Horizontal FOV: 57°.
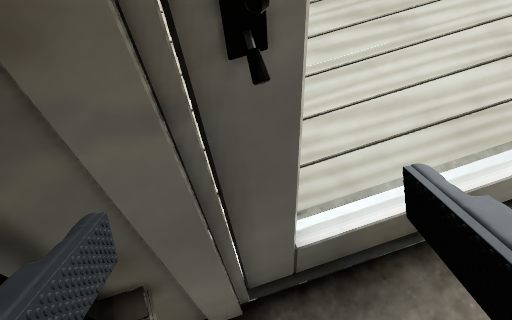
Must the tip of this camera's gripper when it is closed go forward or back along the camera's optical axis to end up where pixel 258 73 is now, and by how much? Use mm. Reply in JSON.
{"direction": "forward", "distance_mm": 161}

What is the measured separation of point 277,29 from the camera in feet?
1.28

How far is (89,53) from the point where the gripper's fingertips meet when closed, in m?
0.16

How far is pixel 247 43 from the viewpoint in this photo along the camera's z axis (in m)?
0.37

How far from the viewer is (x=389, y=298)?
1092 mm

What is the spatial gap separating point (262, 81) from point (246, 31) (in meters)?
0.04

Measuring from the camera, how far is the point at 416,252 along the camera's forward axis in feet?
3.74

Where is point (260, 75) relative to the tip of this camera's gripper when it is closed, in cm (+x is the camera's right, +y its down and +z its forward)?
(0.3, -9.0, 16.1)

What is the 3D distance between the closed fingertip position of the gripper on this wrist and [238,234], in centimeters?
56.7

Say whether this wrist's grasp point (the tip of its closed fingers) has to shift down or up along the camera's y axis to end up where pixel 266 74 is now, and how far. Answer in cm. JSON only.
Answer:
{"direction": "up", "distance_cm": 9.1}

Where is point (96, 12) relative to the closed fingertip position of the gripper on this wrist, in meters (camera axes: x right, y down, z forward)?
(-0.091, -0.108, 0.061)

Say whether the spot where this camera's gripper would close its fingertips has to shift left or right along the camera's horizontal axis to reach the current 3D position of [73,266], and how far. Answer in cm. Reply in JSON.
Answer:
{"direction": "left", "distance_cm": 6.5}

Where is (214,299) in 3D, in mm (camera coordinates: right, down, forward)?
(-79, 265, 895)

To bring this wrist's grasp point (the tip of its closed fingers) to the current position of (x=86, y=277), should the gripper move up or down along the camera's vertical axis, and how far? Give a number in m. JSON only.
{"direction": "down", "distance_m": 0.020}

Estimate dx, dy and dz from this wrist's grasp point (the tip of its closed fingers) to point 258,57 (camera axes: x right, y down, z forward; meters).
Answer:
(0.002, -0.104, 0.162)

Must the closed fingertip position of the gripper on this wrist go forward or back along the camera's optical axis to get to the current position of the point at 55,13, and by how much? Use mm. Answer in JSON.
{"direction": "forward", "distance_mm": 53}

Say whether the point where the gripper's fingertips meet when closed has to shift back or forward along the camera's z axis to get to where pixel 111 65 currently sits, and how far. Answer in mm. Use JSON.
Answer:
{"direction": "forward", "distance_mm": 99}

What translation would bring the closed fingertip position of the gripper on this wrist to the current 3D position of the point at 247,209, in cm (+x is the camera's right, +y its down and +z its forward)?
(-1.3, 4.9, 48.2)
